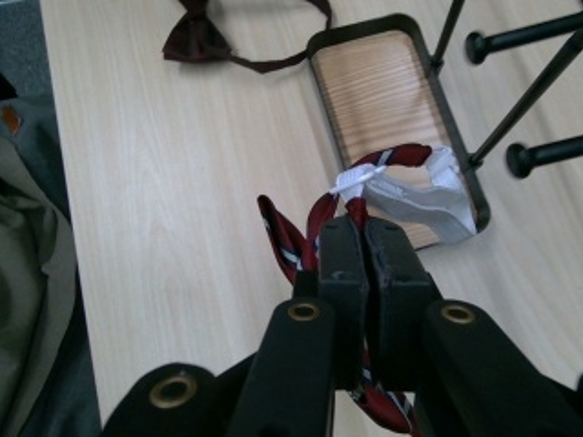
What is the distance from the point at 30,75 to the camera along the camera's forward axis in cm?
117.4

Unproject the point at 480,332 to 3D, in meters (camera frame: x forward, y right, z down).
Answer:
(0.063, 0.031, 0.019)

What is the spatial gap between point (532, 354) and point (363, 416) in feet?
0.458

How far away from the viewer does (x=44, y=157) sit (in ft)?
1.363

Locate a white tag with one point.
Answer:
(416, 193)

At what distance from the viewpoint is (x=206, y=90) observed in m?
0.364

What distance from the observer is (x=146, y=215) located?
34.2 centimetres

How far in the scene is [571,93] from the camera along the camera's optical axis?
13.27 inches

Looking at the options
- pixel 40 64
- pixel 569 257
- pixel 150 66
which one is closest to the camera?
pixel 569 257

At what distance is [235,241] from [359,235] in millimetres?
238

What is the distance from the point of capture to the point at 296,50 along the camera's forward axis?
366 millimetres

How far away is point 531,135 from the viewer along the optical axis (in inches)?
13.05

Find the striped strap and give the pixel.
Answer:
[285,239]

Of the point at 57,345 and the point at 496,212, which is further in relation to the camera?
the point at 57,345

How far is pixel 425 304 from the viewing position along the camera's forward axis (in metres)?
0.074

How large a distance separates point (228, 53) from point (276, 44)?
0.156 ft

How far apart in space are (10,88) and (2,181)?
23.3 cm

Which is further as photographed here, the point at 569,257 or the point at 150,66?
the point at 150,66

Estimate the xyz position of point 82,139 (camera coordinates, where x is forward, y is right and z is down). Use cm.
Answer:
(36.3, -18.4, -7.0)
